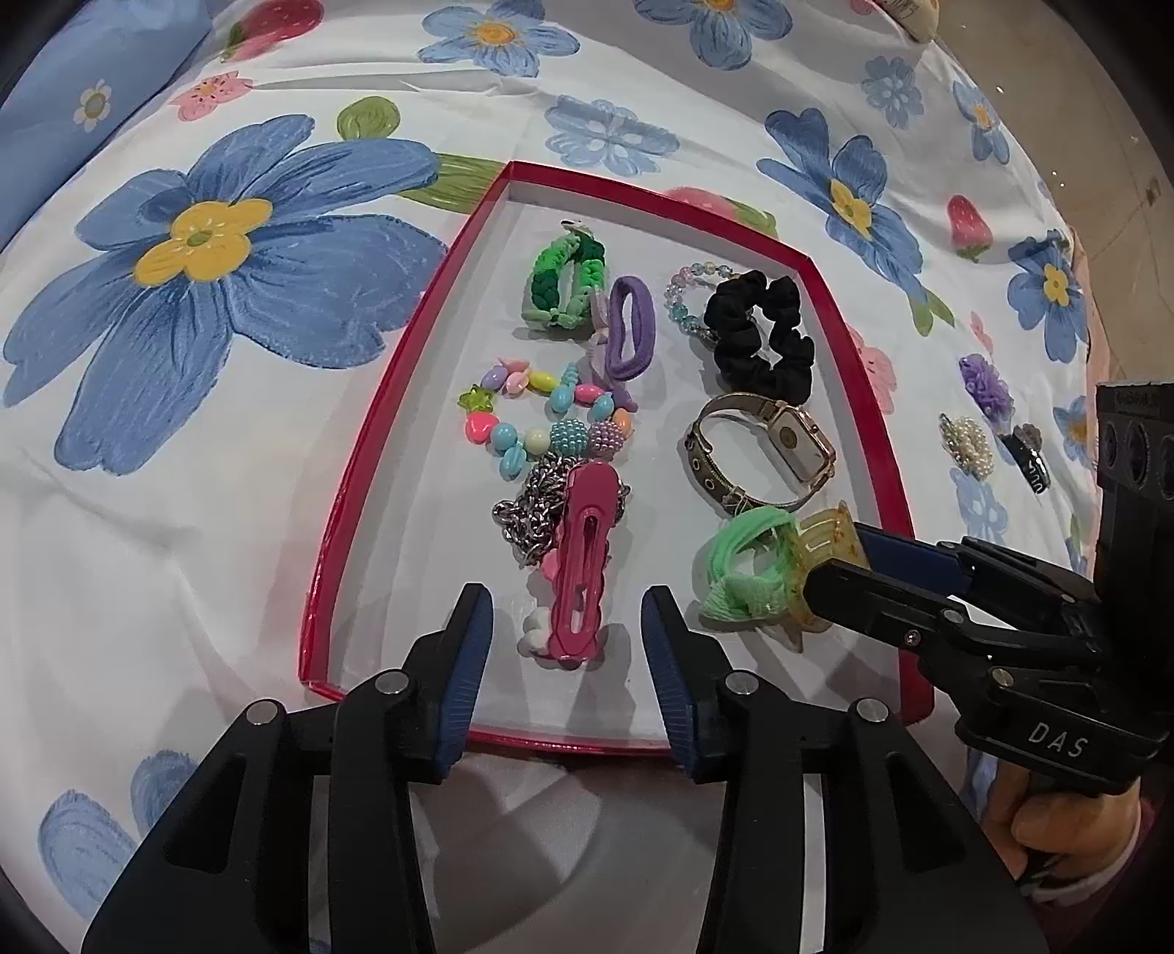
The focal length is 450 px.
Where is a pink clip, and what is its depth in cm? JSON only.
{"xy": [593, 488], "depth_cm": 13.3}
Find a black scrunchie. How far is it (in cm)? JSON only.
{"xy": [731, 306], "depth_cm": 19.7}
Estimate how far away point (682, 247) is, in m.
0.251
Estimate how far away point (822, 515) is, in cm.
14.0
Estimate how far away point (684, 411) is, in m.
0.188
